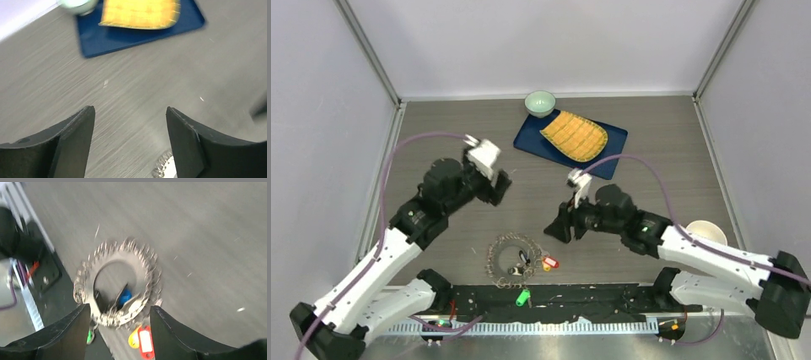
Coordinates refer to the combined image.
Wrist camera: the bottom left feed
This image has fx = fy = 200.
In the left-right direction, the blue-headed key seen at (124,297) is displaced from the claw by 0.6cm right.
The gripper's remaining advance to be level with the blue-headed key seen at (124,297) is 11.0cm.
